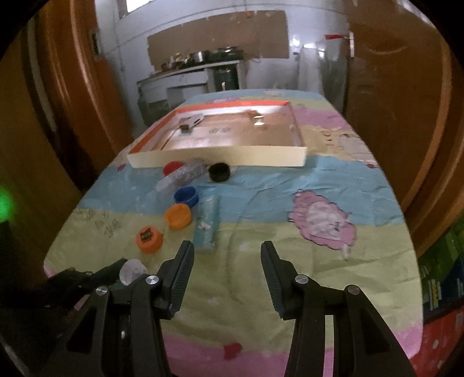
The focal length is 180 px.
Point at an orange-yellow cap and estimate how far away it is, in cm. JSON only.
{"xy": [177, 215], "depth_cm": 19.8}
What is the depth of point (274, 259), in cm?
9.3
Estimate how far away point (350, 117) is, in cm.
85.9
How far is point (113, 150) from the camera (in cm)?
36.0
